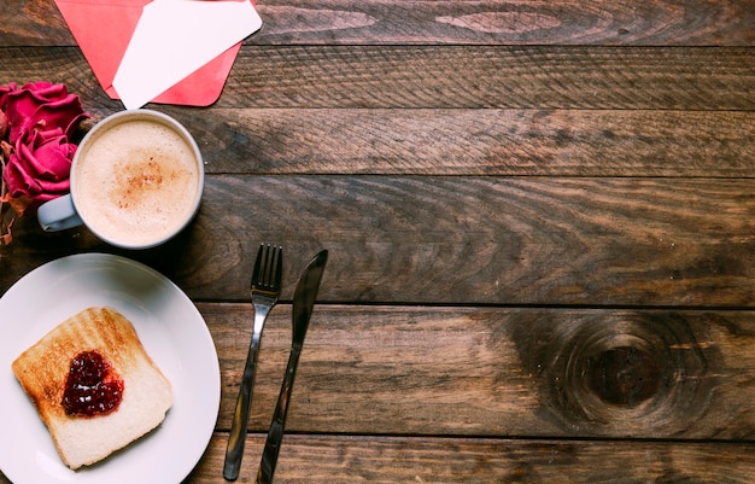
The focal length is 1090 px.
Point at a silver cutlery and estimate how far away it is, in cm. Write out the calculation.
Pixel: (262, 309)
Edges: (228, 478), (271, 246)
Span in pixels = sqrt((271 - 228)^2 + (478 - 246)^2) = 236 px
True span ≈ 18.7 cm
Depth = focal length * true span / span in pixels = 1090 * 18.7 / 236 = 86.4 cm
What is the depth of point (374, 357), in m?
0.877
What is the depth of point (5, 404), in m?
0.844
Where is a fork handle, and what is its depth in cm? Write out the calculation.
Pixel: (243, 404)
Edges: (229, 479), (259, 312)
Span in pixels = sqrt((259 - 229)^2 + (479 - 312)^2) = 170 px
True span ≈ 13.4 cm
Depth = focal length * true span / span in pixels = 1090 * 13.4 / 170 = 85.9 cm
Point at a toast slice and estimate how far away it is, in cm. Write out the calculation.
Pixel: (106, 412)
Edges: (60, 324), (126, 445)
Span in pixels = sqrt((126 - 60)^2 + (445 - 324)^2) = 138 px
True span ≈ 10.7 cm
Depth = focal length * true span / span in pixels = 1090 * 10.7 / 138 = 84.5 cm
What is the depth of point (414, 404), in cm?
87.6
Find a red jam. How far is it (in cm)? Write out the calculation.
Pixel: (92, 386)
Edges: (89, 415), (93, 350)
Span in pixels = sqrt((93 - 89)^2 + (415 - 350)^2) = 65 px
True span ≈ 5.1 cm
Depth = focal length * true span / span in pixels = 1090 * 5.1 / 65 = 85.5 cm
